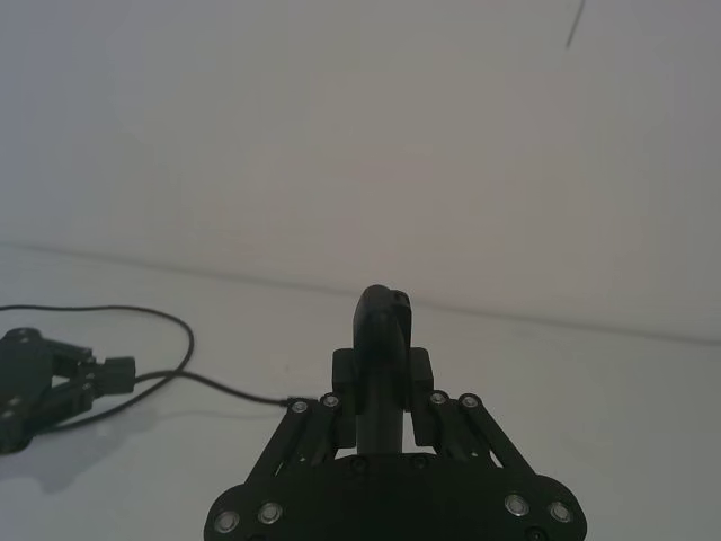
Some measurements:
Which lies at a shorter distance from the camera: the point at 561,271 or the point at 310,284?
The point at 561,271.
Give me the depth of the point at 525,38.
0.424 m.
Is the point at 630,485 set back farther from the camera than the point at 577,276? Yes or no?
No.
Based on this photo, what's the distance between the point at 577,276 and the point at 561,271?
0.019 m.
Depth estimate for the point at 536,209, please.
0.497 m.
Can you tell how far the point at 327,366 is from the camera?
0.465 m.
